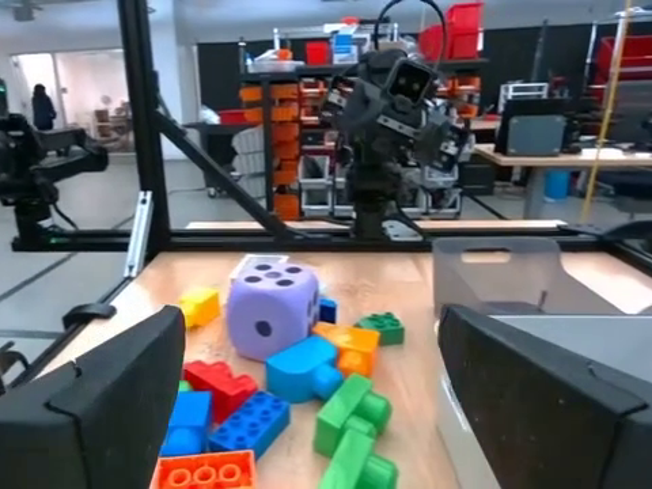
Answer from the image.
### With y measured upward from the image's bottom edge, is the y of the orange dotted cube @ 355,340 less than the y of the blue brick @ 258,421?
a) yes
b) no
b

### Which of the purple dotted cube @ 273,300 or the blue brick @ 258,421 leaves more empty space between itself and the top of the image?
a) the blue brick
b) the purple dotted cube
a

